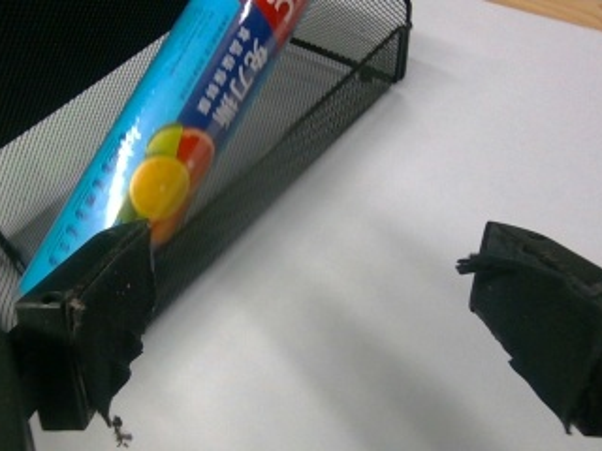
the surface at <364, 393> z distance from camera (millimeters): 214
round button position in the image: Round button not found
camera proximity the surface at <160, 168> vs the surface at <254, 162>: surface at <160, 168>
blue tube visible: Yes
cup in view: No
